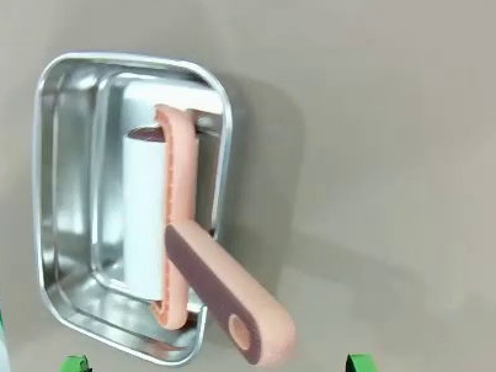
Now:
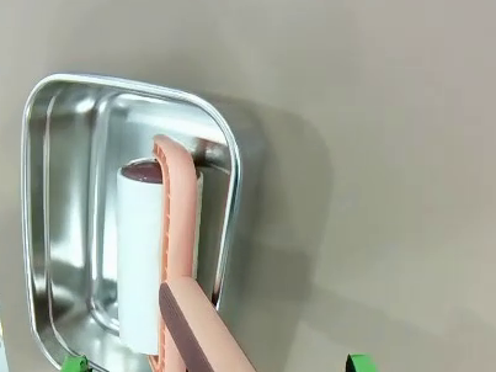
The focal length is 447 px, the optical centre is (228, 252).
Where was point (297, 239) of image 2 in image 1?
[277, 190]
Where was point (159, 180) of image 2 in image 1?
[162, 139]
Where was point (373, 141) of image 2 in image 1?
[338, 102]
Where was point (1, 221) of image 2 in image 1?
[6, 195]
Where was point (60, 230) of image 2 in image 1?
[64, 200]
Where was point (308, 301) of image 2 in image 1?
[289, 244]
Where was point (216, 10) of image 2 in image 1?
[202, 0]
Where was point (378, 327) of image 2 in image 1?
[352, 263]
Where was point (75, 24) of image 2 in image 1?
[75, 15]
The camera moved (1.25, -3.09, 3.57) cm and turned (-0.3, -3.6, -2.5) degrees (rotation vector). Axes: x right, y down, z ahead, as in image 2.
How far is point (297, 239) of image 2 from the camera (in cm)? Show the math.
Match in image 1: (277, 190)
Lens distortion: small
Without the rotation = (277, 190) rotated by (0.3, 3.6, 2.5) degrees = (308, 190)
Parallax in y = 190 - 239 = -49 px
Pixels from centre = 190 - 252 = -62 px
Depth = (focal length * move down - pixels from centre * move ahead) / parallax = (447 * (-3.09) - (-62) * 3.57) / (-49) = (-1381.23 - (-221.34)) / (-49) = -1159.89 / (-49) = 23.7 cm
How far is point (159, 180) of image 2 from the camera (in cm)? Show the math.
Match in image 1: (162, 139)
Lens distortion: small
Without the rotation = (162, 139) rotated by (0.3, 3.6, 2.5) degrees = (195, 135)
Parallax in y = 135 - 180 = -45 px
Pixels from centre = 135 - 252 = -117 px
Depth = (focal length * move down - pixels from centre * move ahead) / parallax = (447 * (-3.09) - (-117) * 3.57) / (-45) = (-1381.23 - (-417.69)) / (-45) = -963.54 / (-45) = 21.4 cm
